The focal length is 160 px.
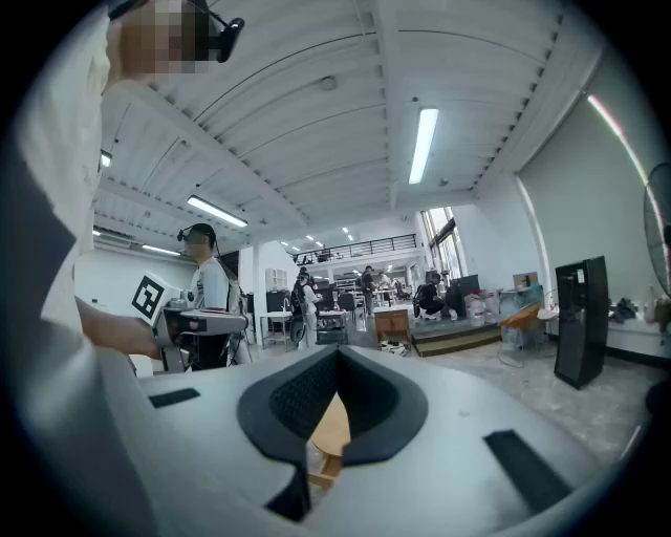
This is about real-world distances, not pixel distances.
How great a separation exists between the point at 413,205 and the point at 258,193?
115.92 inches

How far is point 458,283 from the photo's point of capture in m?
2.901

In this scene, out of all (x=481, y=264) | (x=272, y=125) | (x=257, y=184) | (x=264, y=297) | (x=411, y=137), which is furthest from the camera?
(x=264, y=297)

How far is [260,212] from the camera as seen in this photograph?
3.063 meters

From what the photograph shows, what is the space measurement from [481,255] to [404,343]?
8.727 ft

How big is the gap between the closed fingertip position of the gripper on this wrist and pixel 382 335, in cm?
311.2

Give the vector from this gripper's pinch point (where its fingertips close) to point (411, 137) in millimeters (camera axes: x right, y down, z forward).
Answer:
(947, -1598, 1455)

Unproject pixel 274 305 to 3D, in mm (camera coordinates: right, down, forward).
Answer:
(-1646, 1185, 3884)

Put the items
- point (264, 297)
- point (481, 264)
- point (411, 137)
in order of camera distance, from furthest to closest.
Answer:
1. point (264, 297)
2. point (481, 264)
3. point (411, 137)

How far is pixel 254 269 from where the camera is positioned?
3888mm

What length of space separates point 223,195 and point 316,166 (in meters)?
1.708

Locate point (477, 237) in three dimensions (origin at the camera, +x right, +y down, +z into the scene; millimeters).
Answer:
(3251, -536, 2881)

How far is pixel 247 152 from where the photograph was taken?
157.8 centimetres

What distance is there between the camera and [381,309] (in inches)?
109.00

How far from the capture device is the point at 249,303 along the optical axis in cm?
410.6

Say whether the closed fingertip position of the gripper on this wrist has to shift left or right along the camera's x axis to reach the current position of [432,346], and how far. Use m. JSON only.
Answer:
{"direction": "right", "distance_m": 1.580}

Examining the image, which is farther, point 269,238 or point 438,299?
point 269,238

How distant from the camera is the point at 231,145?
1.399m

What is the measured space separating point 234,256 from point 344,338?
176.84 inches

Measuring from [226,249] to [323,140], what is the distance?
4.242m

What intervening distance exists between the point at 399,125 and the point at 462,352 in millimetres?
3222

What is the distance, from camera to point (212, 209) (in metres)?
2.075

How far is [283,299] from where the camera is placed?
12.659ft

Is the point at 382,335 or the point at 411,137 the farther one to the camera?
the point at 382,335

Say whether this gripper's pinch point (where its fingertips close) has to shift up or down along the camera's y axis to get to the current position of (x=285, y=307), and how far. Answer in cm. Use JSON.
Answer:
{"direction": "down", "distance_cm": 110.1}

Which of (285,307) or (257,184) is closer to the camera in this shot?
(257,184)

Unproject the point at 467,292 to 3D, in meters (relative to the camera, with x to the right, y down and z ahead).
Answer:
(2.792, 0.672, 2.758)
